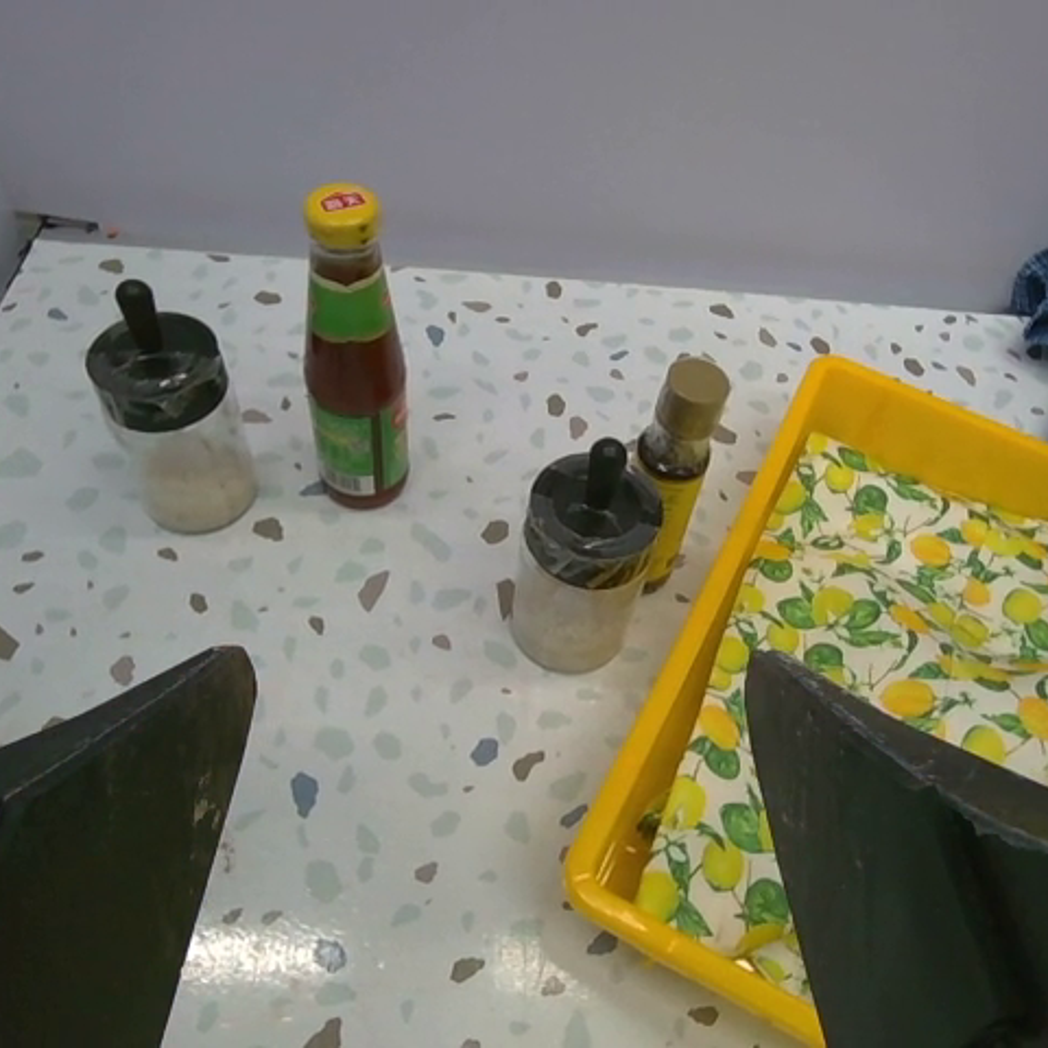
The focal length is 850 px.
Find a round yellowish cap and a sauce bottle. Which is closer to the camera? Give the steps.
Round yellowish cap: pixel (343, 208), depth ≈ 36.4 cm
Sauce bottle: pixel (352, 365), depth ≈ 41.7 cm
Depths: 36.4 < 41.7
Closer: round yellowish cap
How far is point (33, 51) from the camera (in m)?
0.550
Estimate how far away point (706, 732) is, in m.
0.402
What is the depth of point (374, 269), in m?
0.388
